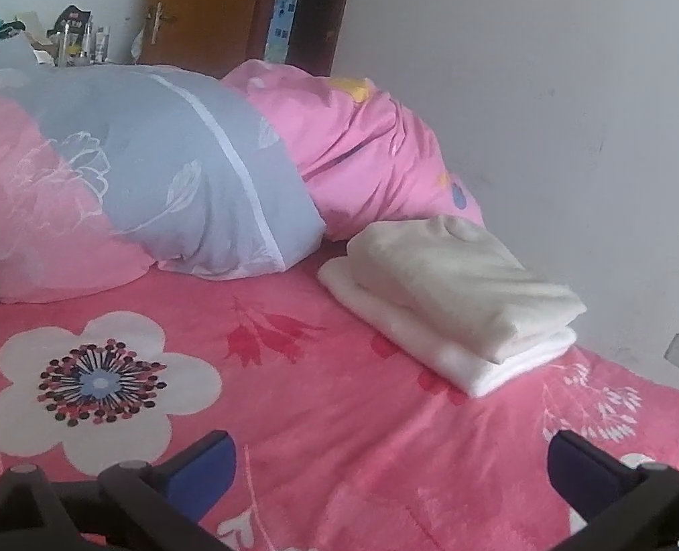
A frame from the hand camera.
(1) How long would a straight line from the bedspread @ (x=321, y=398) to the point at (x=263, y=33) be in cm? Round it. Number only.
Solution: 266
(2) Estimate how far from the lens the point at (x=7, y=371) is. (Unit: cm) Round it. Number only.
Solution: 43
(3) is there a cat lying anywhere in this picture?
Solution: no, there's no cat
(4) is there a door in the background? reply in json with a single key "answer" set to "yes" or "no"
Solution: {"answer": "yes"}
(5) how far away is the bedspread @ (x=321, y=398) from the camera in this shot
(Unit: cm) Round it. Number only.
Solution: 49
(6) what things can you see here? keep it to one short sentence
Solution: a pink floral bed cover, some folded white cloth, bunched-up bedding, a few bottles, a door and the gripper's fingers.
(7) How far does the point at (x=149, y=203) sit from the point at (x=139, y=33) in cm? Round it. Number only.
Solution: 193
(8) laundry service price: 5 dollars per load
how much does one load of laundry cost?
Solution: 5 dollars
